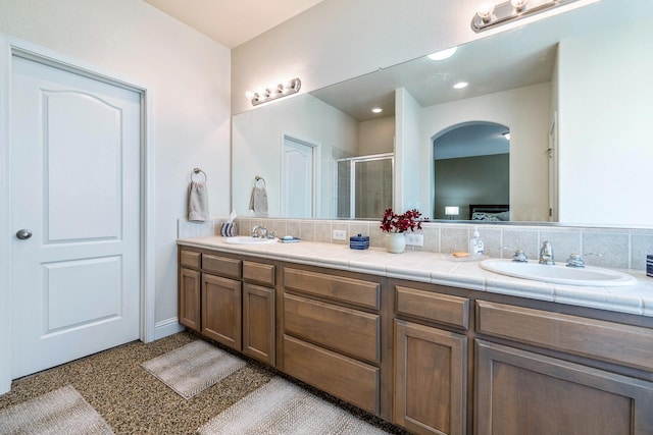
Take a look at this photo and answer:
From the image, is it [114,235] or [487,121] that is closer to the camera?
[487,121]

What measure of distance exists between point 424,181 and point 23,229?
2545 mm

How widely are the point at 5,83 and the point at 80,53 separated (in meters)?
0.49

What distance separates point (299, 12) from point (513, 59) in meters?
1.69

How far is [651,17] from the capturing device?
4.16 ft

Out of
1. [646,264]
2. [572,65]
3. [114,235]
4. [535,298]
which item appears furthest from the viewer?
[114,235]

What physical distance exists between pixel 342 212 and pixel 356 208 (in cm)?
13

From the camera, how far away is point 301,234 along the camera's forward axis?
96.0 inches

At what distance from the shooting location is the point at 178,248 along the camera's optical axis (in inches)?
98.2

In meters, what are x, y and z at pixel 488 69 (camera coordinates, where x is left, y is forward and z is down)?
(-0.93, 1.66, -0.85)

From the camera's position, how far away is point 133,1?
221 cm

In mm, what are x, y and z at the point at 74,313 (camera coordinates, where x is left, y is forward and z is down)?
(1768, 2027, 674)

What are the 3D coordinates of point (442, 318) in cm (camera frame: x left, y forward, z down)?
(-47, 118, 41)

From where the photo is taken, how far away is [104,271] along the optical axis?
2.16m

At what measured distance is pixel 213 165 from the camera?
2775mm

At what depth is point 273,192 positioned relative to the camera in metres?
2.72

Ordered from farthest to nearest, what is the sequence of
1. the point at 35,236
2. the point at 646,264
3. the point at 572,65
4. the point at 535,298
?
the point at 35,236 → the point at 572,65 → the point at 646,264 → the point at 535,298

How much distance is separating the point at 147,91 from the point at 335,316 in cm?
226

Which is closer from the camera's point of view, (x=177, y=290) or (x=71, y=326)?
(x=71, y=326)

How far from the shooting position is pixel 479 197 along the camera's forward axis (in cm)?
168

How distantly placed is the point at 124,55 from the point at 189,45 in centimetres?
58

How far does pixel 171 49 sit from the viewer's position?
246 cm
